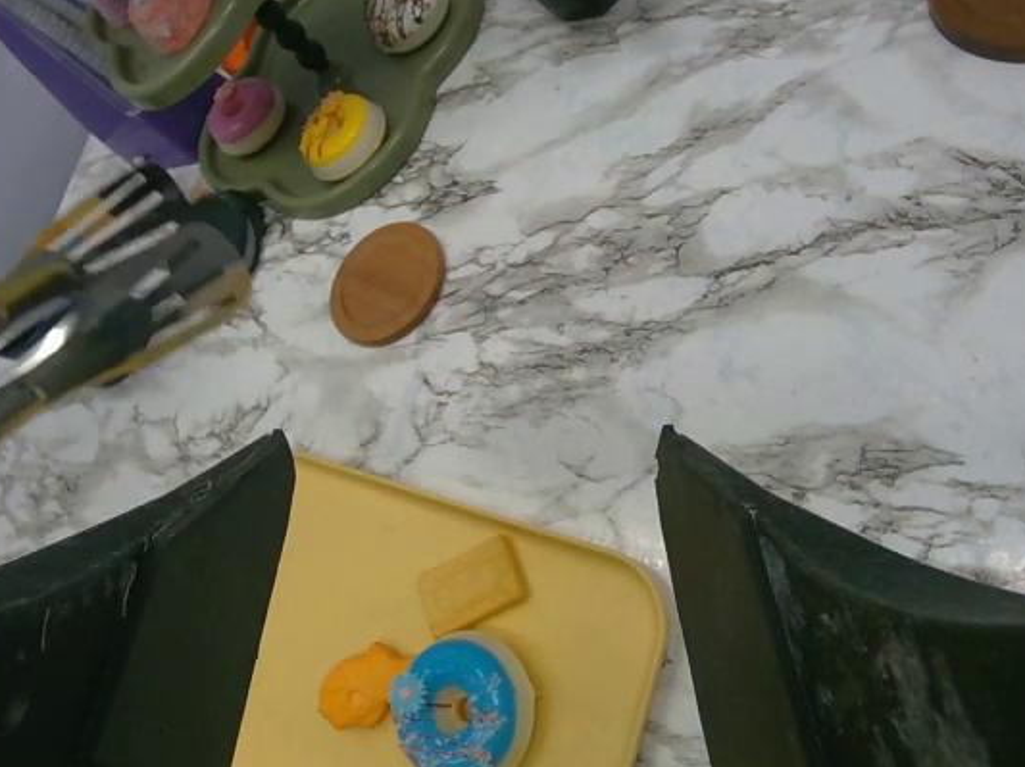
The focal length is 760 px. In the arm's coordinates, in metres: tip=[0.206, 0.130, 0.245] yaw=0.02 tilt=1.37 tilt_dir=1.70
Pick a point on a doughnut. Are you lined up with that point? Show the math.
Doughnut: at (462, 702)
Going straight down, the gripper lands at: (739, 609)
Offset right in the picture ≈ -0.126 m
Offset up in the picture ≈ -0.034 m
Picture right, in the arm's axes = (cos(yaw), sin(yaw)) = (cos(0.02), sin(0.02)) = (1.000, 0.020)
Picture up, in the arm's axes = (-sin(yaw), cos(yaw)) = (-0.020, 1.000)
Move = offset right × picture right + offset up × picture up = -0.126 × (1.000, 0.020) + (-0.034) × (-0.020, 1.000) = (-0.125, -0.037) m
Target = tip + move = (0.206, 0.130) + (-0.125, -0.037) = (0.081, 0.093) m
Distance to move = √((-0.125)² + (-0.037)²) = 0.130 m
Lined up (within 0.02 m)? 0.130 ≥ 0.02, so no
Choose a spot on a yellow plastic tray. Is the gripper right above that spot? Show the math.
Yellow plastic tray: at (585, 635)
Going straight down, the gripper lands at: (739, 609)
Offset right in the picture ≈ -0.073 m
Offset up in the picture ≈ -0.007 m
Picture right, in the arm's axes = (cos(yaw), sin(yaw)) = (cos(0.02), sin(0.02)) = (1.000, 0.020)
Picture up, in the arm's axes = (-sin(yaw), cos(yaw)) = (-0.020, 1.000)
Move = offset right × picture right + offset up × picture up = -0.073 × (1.000, 0.020) + (-0.007) × (-0.020, 1.000) = (-0.073, -0.008) m
Target = tip + move = (0.206, 0.130) + (-0.073, -0.008) = (0.133, 0.122) m
Distance to move = √((-0.073)² + (-0.008)²) = 0.073 m
Lined up (within 0.02 m)? 0.073 ≥ 0.02, so no
